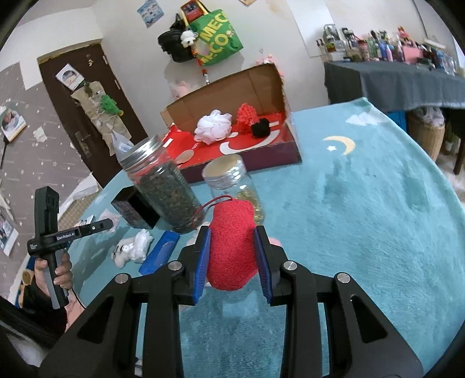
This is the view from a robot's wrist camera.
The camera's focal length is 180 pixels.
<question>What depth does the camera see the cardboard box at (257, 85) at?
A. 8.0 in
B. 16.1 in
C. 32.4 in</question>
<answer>B. 16.1 in</answer>
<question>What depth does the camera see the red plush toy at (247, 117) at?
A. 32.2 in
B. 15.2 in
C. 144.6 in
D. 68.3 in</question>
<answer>B. 15.2 in</answer>
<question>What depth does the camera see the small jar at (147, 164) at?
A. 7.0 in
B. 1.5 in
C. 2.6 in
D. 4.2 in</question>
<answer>A. 7.0 in</answer>
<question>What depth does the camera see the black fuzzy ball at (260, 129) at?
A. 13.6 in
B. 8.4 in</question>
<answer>A. 13.6 in</answer>
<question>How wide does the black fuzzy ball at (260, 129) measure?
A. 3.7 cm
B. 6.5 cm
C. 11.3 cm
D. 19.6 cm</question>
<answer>A. 3.7 cm</answer>
